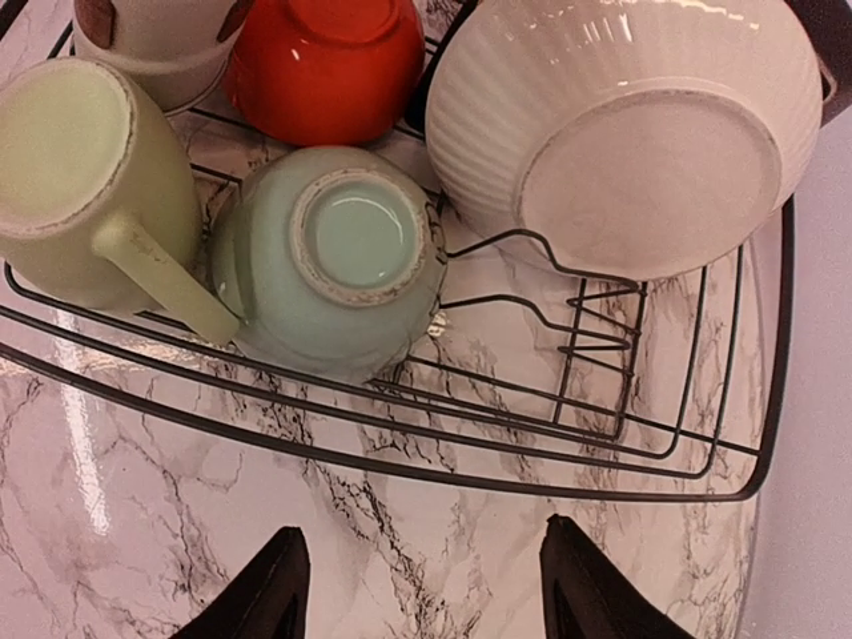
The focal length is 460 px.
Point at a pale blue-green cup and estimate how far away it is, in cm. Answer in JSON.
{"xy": [329, 258], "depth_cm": 16.5}
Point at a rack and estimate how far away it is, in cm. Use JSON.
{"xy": [546, 449], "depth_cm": 27.8}
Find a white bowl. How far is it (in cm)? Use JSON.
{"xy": [637, 132], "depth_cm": 14.5}
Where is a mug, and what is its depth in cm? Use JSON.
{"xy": [99, 200], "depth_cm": 9.7}
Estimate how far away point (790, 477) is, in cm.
35.5
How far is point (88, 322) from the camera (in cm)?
19.8
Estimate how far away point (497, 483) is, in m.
0.267
